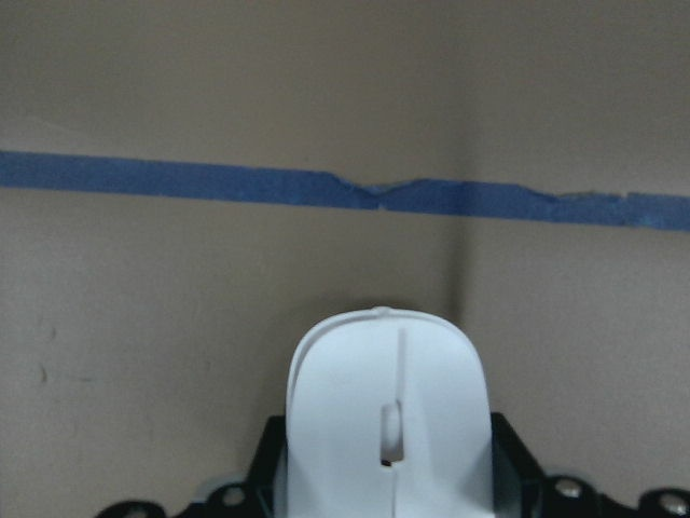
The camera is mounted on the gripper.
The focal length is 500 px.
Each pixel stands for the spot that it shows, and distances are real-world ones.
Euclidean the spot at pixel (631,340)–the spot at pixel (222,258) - 125 mm
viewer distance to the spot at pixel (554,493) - 107 mm
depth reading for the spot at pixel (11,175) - 141 mm
